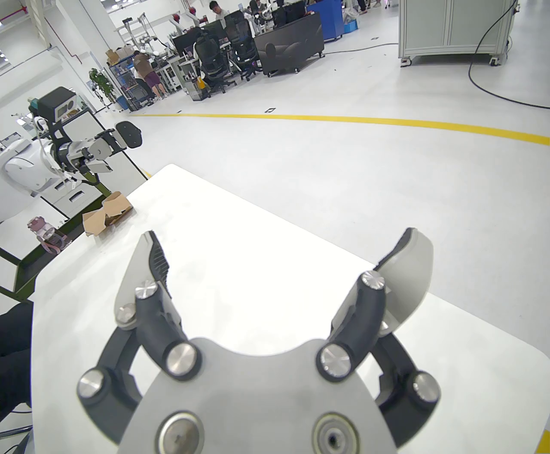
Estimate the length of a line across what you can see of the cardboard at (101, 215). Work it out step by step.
True size: about 14.2 cm
Endpoints: (84, 228), (126, 199)
Size in pixels = sqrt((126 - 84)^2 + (228 - 199)^2) = 51 px
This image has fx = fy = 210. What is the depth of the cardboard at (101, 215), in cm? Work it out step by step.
Distance from the camera = focal length * true size / size in pixels = 210 * 14.2 / 51 = 58.5 cm
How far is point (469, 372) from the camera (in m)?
0.183
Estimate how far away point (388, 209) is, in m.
1.064
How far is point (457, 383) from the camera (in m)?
0.182
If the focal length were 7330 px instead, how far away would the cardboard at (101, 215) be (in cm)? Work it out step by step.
Distance from the camera = focal length * true size / size in pixels = 7330 * 14.2 / 51 = 2040.9 cm
